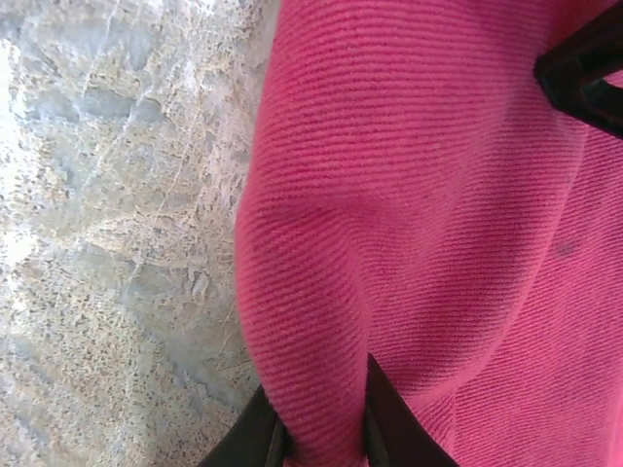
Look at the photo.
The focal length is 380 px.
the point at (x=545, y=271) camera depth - 11.0 centimeters
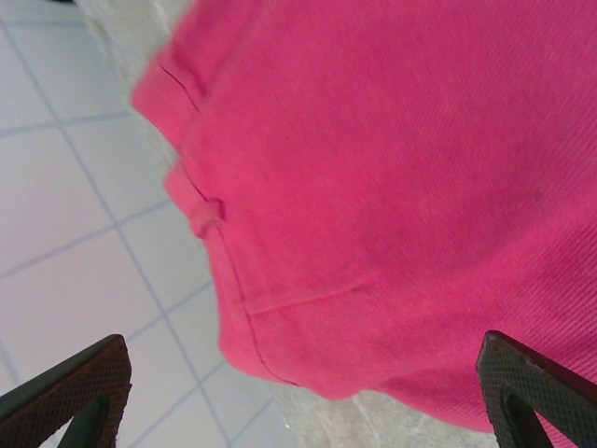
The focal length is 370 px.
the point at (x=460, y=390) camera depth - 15.2 centimeters
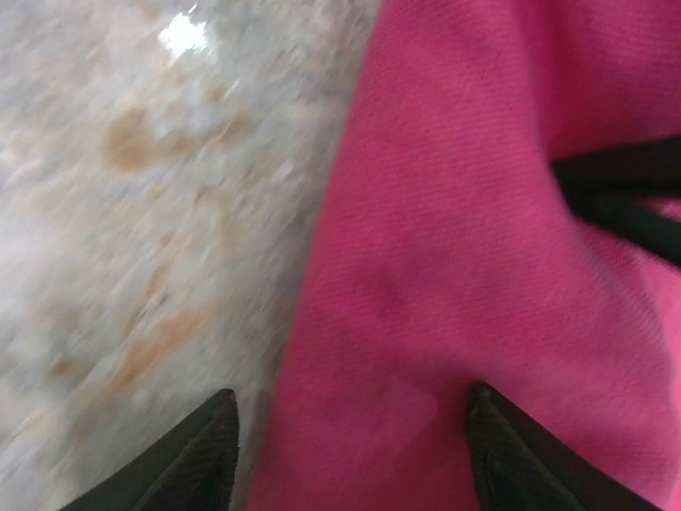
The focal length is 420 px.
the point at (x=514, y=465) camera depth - 6.9 centimeters
